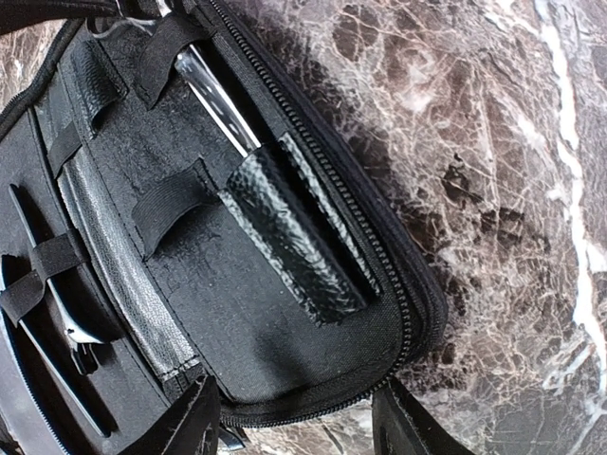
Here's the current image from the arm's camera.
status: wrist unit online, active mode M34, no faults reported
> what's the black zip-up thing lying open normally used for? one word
storage
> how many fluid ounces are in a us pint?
16 fluid ounces
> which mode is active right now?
mode M34
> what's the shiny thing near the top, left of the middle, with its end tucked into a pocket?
it's a shiny metal tool.
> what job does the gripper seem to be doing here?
putting away or taking out a tool
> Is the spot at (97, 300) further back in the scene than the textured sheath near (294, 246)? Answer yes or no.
yes
